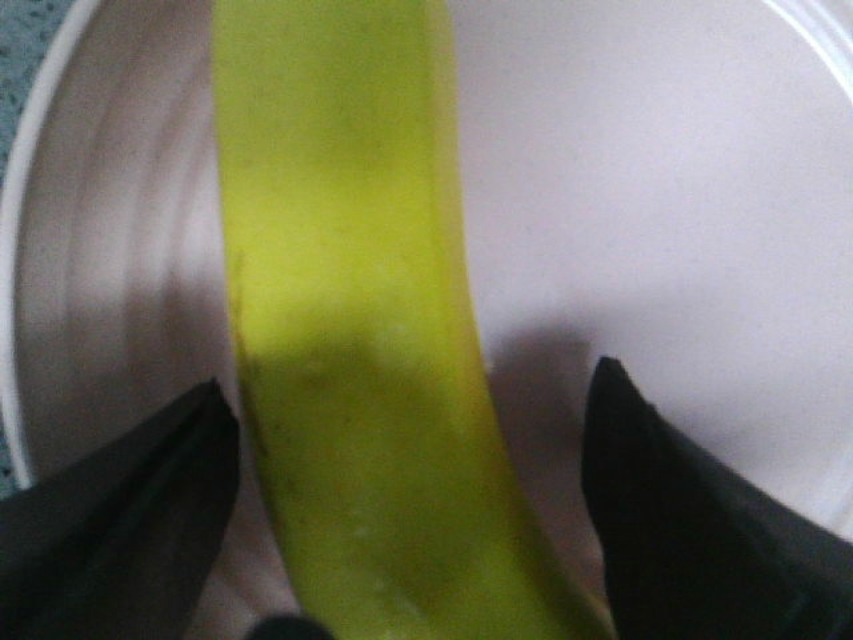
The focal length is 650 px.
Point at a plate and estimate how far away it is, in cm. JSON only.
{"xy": [659, 159], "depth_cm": 13.6}
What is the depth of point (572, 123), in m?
0.13
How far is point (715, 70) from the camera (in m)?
0.13
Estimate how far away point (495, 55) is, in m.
0.13
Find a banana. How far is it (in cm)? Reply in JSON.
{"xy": [409, 539], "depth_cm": 9.3}
